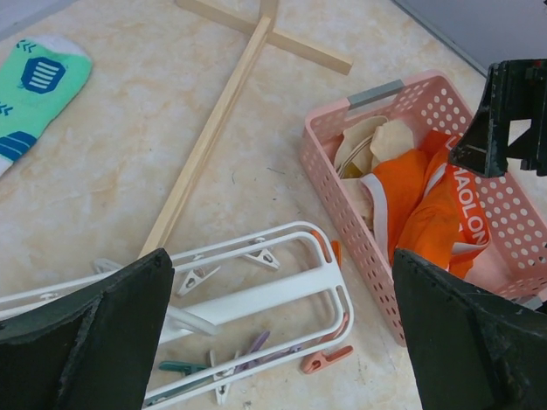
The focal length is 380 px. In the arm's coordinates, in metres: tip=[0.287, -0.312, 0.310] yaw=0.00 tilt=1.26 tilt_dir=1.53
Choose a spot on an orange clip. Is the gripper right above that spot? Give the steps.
Orange clip: pixel (320, 360)
Where the gripper would land: (245, 327)
Error right in the image ≈ 0.079 m
Error up in the image ≈ -0.034 m
Image right, in the arm's axes = (cos(yaw), sin(yaw)) = (cos(0.00), sin(0.00)) = (1.000, 0.000)
Image up, in the arm's axes = (-sin(yaw), cos(yaw)) = (0.000, 1.000)
Move = error right * image right + error up * image up = 0.079 * (1.000, 0.000) + (-0.034) * (0.000, 1.000) = (0.079, -0.034) m
Target = tip + move = (0.287, -0.312) + (0.079, -0.034) = (0.366, -0.346) m
Length of the move = sqrt(0.079^2 + (-0.034)^2) = 0.086 m
Lined up (within 0.02 m)? 0.086 >= 0.02, so no
